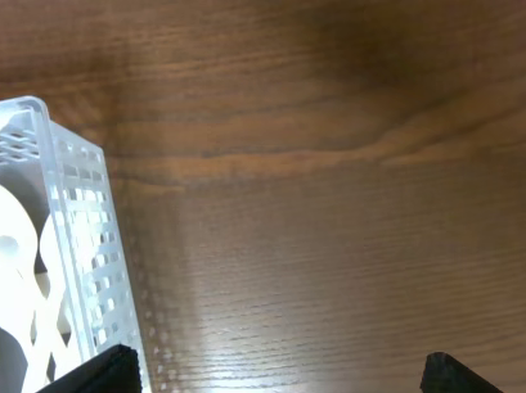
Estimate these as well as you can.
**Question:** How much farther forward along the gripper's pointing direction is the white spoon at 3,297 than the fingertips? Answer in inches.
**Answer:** About 6.6 in

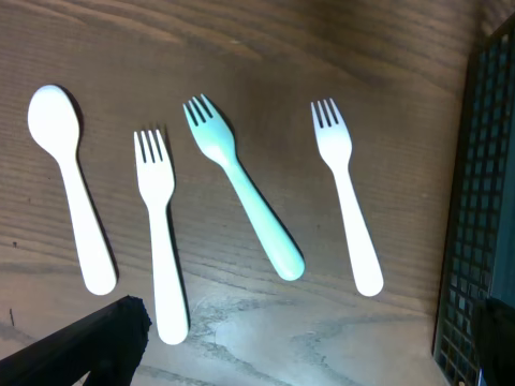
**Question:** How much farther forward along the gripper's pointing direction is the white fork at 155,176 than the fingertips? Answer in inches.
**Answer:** About 6.7 in

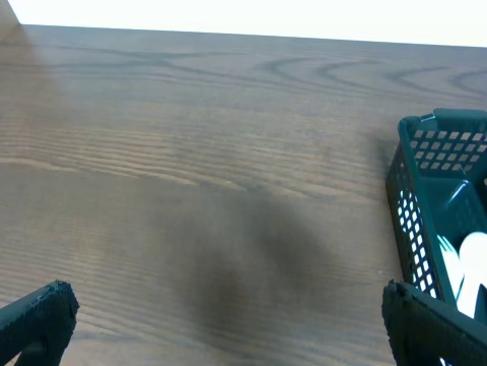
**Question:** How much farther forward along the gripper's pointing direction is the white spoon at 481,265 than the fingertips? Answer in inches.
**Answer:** About 7.1 in

